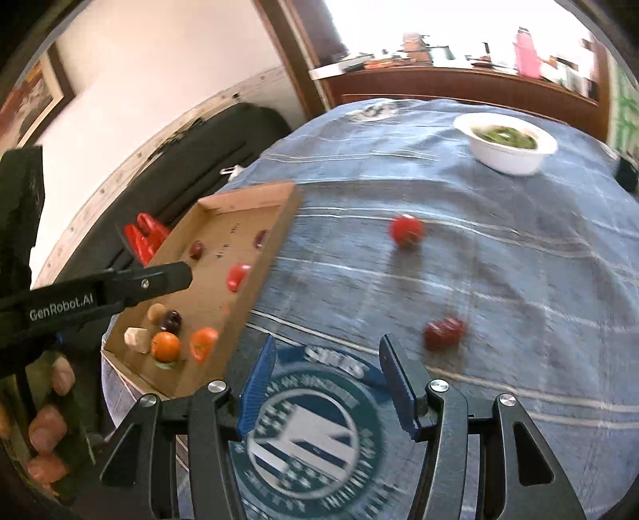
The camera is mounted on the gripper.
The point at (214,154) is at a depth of 1028 millimeters.
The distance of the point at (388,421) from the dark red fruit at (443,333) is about 70 millimeters.
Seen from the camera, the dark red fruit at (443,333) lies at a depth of 151 millimeters.
